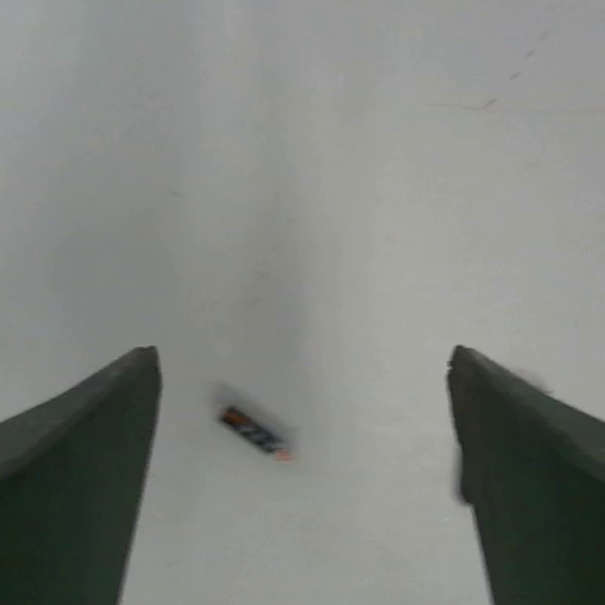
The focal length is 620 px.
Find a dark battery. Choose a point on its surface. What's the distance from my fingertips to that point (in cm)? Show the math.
Where the fingertips would meet: pixel (302, 364), depth ≈ 14.9 cm
Dark battery: pixel (257, 433), depth ≈ 28.4 cm
Forward = object depth − fingertip depth = 28.4 − 14.9 = 13.5 cm
Right of the fingertips ≈ -2.2 cm
Down from the fingertips ≈ 4.7 cm
Total distance = √(forward² + right² + down²) = √(13.5² + (-2.2)² + 4.7²) = 14.5 cm
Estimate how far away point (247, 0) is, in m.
0.313
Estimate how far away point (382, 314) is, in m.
0.295
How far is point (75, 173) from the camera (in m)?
0.300
